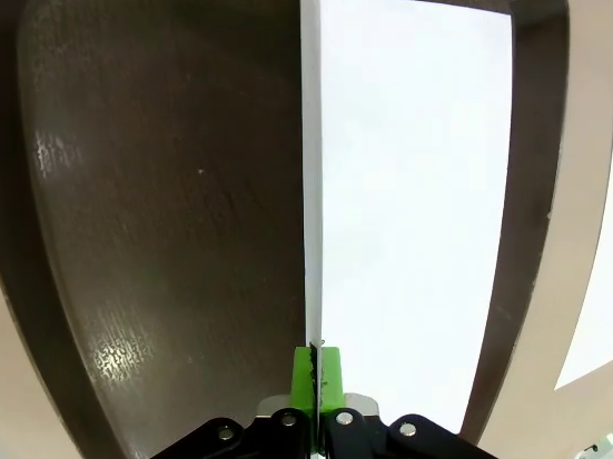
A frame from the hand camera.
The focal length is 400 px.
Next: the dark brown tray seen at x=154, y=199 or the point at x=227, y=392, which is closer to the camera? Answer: The dark brown tray seen at x=154, y=199.
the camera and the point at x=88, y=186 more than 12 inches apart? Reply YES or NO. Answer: NO.
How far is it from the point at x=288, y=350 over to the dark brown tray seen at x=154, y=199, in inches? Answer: 4.4 inches.
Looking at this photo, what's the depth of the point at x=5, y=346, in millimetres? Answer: 191 millimetres.
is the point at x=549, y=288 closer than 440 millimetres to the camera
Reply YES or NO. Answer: YES.
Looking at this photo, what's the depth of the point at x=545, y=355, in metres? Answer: 0.290 metres.
